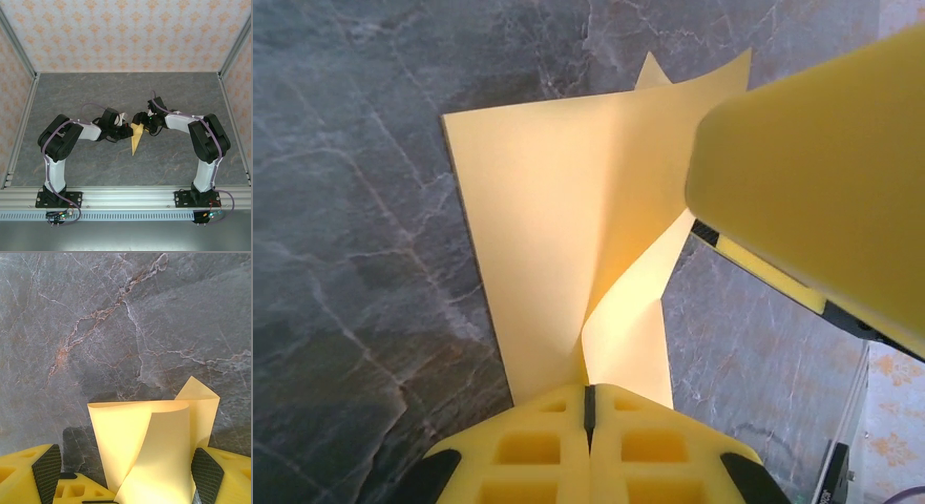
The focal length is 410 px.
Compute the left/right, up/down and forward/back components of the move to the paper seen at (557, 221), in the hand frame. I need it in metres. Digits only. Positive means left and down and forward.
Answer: (0.01, -0.04, 0.01)
